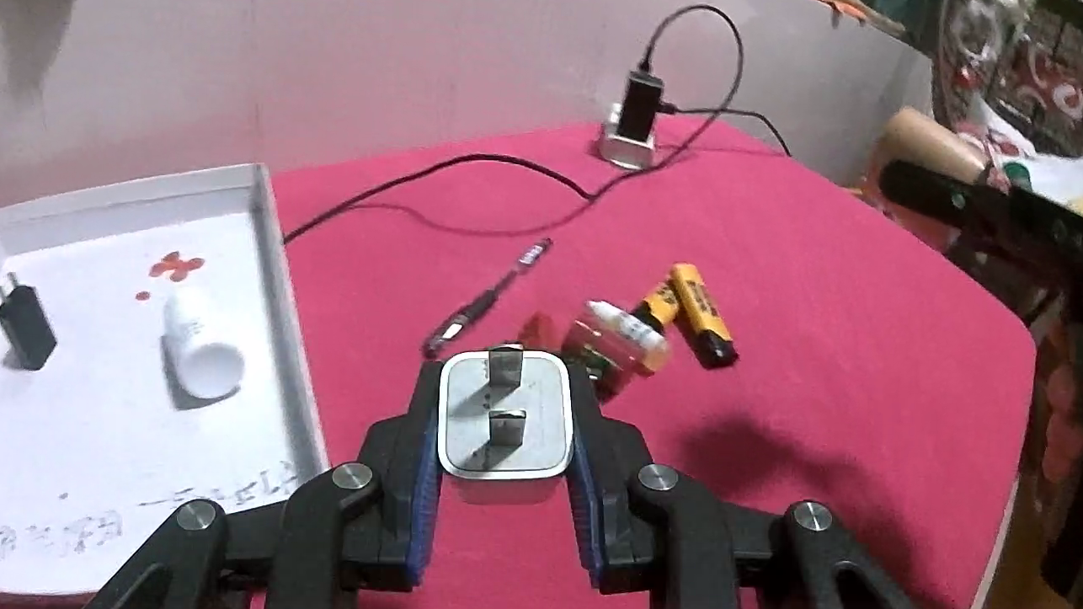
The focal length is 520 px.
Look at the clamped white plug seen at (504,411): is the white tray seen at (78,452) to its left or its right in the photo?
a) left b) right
a)
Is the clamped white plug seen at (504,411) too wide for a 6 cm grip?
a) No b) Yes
a)
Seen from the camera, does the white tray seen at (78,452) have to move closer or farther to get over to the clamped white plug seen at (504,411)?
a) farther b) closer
b)
